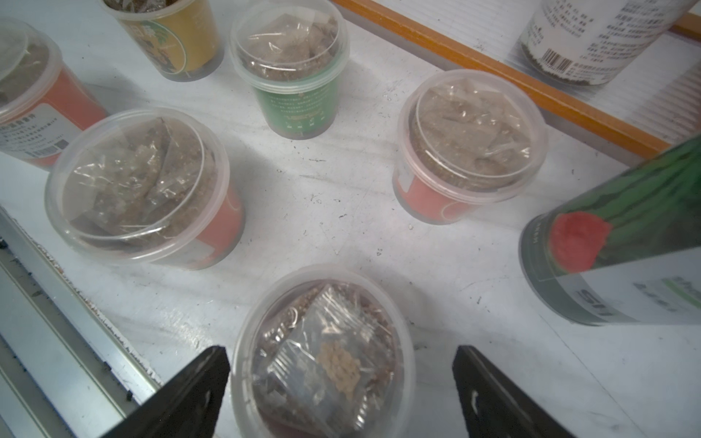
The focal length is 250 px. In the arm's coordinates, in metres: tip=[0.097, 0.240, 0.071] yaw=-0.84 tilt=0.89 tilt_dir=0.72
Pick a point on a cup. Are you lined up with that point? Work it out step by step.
Cup: at (322, 333)
Going straight down, the gripper lands at: (344, 359)
Offset right in the picture ≈ -0.009 m
Offset up in the picture ≈ 0.008 m
Picture right, in the arm's axes = (cos(yaw), sin(yaw)) = (cos(-0.84), sin(-0.84)) = (0.667, -0.745)
Picture up, in the arm's axes = (-sin(yaw), cos(yaw)) = (0.745, 0.667)
Move = offset right × picture right + offset up × picture up = -0.009 × (0.667, -0.745) + 0.008 × (0.745, 0.667) = (0.000, 0.012) m
Goal = tip + move = (0.097, 0.240) + (0.000, 0.012) = (0.097, 0.252) m
Distance to move = √(0.000² + 0.012²) = 0.012 m
Lined up (within 0.02 m)? 0.012 < 0.02, so yes
